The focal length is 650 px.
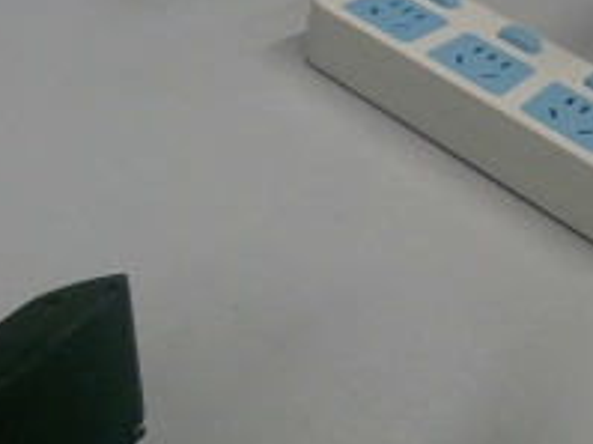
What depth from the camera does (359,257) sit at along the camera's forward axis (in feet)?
0.680

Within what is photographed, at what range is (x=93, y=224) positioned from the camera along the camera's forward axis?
20.5cm

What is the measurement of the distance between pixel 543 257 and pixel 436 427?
8.3 centimetres

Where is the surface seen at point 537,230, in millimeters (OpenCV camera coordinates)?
(88, 3, 227)

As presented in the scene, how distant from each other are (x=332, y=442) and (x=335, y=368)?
22mm

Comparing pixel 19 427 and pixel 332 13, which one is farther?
pixel 332 13

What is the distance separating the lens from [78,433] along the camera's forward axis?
0.264 ft

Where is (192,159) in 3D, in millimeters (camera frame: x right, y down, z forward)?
(-35, -21, 231)

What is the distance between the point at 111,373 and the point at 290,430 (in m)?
0.086

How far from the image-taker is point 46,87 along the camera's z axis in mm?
249

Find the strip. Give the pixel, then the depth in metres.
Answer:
(508, 96), 0.232 metres

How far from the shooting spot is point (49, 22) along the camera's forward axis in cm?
28.0

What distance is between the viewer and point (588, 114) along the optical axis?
0.231 m

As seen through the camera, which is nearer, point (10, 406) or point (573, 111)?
point (10, 406)

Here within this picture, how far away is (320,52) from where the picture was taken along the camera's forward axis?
27.2 centimetres

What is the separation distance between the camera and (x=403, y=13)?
267 mm

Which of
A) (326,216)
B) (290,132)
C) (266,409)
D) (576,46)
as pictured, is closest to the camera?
(266,409)

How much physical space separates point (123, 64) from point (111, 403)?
203 millimetres
